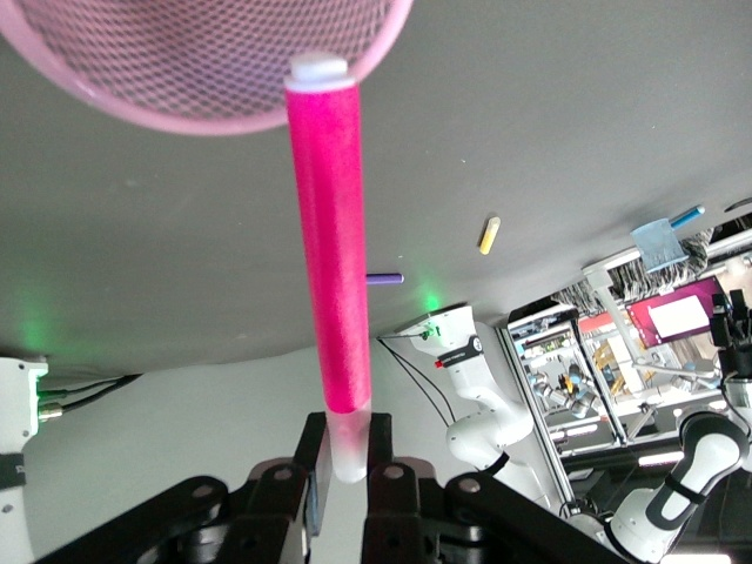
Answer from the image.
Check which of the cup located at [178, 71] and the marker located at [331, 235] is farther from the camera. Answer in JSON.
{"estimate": "cup"}
